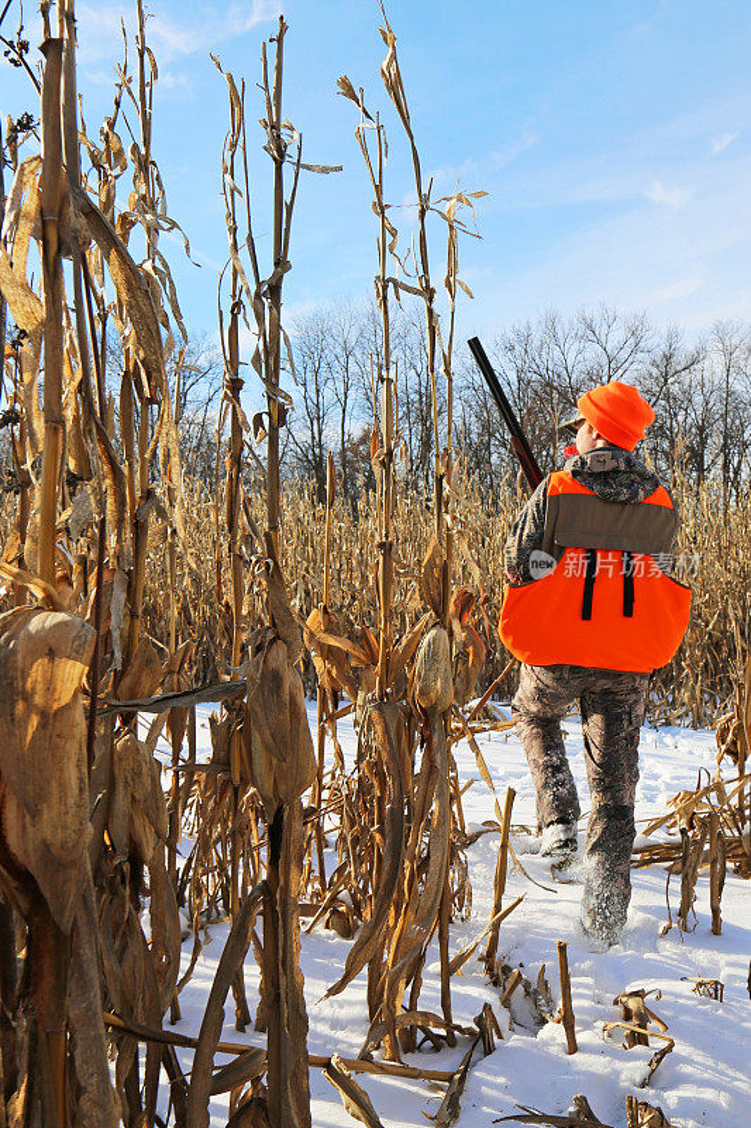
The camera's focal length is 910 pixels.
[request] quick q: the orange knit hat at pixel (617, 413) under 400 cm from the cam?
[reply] yes
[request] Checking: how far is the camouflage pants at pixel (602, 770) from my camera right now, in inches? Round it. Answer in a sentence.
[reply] In this image, the depth of the camouflage pants at pixel (602, 770) is roughly 112 in.
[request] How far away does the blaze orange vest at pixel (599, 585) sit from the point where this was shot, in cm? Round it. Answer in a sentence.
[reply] The estimated depth of the blaze orange vest at pixel (599, 585) from the camera is 285 cm.
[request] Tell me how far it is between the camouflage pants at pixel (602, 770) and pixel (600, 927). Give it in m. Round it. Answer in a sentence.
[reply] The direct distance between the camouflage pants at pixel (602, 770) and pixel (600, 927) works out to 0.47 m.
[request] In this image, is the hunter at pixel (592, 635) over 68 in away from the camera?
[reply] yes
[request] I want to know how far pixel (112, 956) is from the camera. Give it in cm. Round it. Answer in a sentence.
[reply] The z-distance from the camera to pixel (112, 956) is 136 cm.
